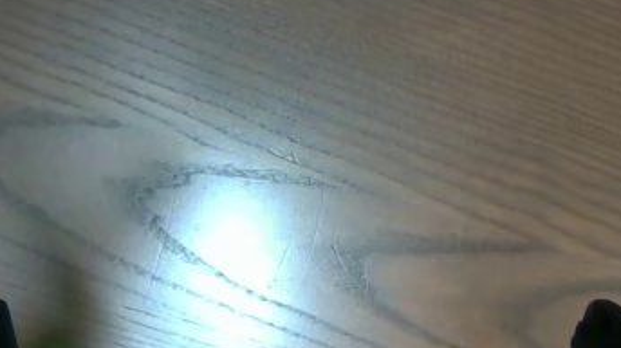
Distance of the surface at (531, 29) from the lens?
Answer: approximately 10.3 in
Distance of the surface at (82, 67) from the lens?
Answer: approximately 10.2 in
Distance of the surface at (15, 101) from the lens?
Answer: approximately 10.3 in
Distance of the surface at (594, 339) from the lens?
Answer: approximately 3.7 in
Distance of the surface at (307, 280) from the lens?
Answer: approximately 12.1 in
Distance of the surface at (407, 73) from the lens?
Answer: approximately 10.5 in
